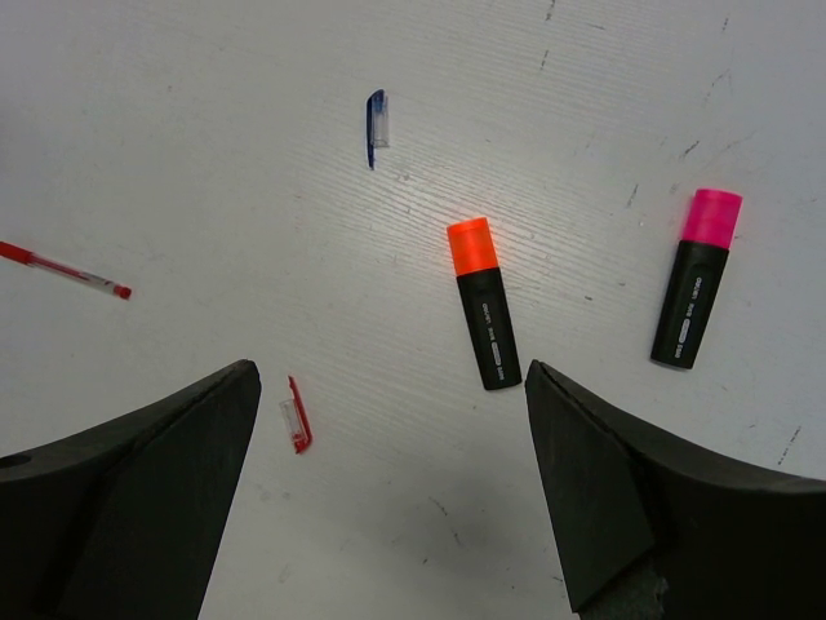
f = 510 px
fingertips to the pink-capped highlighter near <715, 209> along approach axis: 15.2 cm.
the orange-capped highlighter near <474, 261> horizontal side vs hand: Right.
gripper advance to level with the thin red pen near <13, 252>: 19.2 cm.
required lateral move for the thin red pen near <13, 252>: Left.
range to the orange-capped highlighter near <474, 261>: 31.0 cm.
